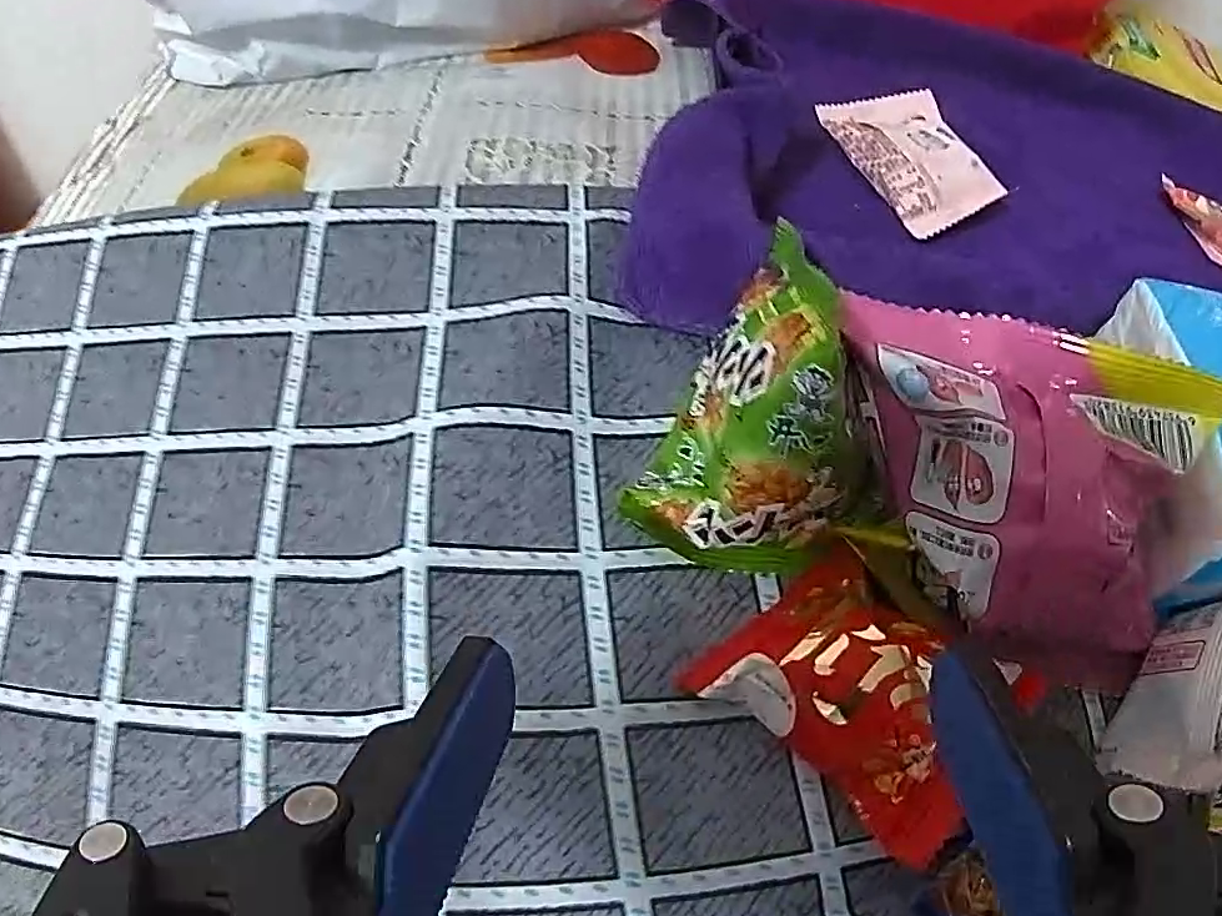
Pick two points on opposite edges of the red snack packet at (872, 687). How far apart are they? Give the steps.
Actual size ≈ 3.9 cm
Edges: (809, 767), (923, 624)
Apparent size = √((923 − 809)² + (767 − 624)²) = 183 px
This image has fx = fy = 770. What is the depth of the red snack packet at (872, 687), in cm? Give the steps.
Depth = focal length × actual size / apparent size = 770 × 3.9 / 183 = 16.4 cm
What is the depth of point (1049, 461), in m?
0.15
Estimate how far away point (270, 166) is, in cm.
24.4
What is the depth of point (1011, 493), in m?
0.15
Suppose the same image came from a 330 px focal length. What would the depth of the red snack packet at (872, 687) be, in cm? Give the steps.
Depth = focal length × actual size / apparent size = 330 × 3.9 / 183 = 7.0 cm
